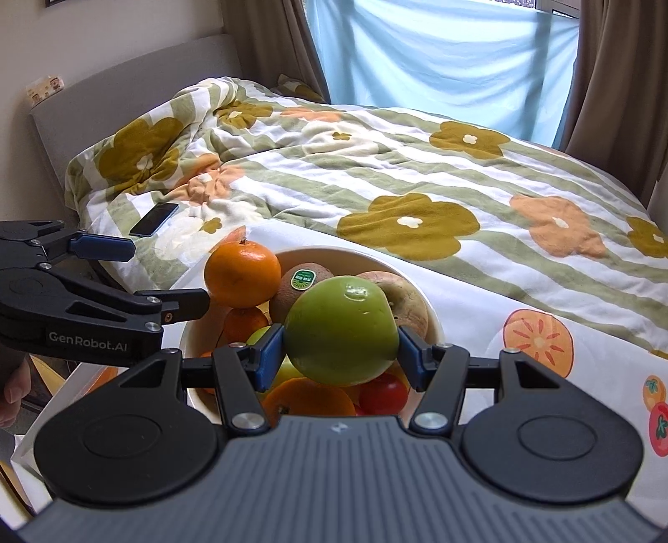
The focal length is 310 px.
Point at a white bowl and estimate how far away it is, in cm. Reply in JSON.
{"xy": [200, 336], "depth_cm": 23.2}
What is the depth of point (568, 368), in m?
0.217
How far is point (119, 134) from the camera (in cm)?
68.4
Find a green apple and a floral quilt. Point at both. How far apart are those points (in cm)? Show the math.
Green apple: pixel (339, 334), depth ≈ 11.7 cm
Floral quilt: pixel (495, 211), depth ≈ 68.0 cm
Offset across the image ≈ 40.5 cm
Depth offset = 68.0 - 11.7 = 56.3 cm
Total distance = √(offset across the image² + depth offset²) = √(40.5² + 56.3²) = 69.4 cm
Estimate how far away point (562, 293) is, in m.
0.507
